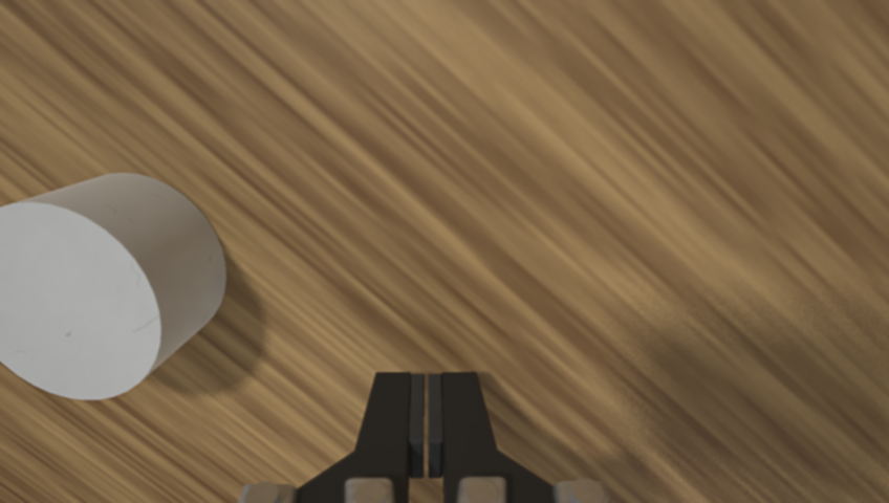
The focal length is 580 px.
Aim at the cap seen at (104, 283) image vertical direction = up
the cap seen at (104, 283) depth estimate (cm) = 9
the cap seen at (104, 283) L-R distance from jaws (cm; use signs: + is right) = -5
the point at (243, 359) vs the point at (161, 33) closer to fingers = point at (243, 359)
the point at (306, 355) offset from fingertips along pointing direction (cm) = 1
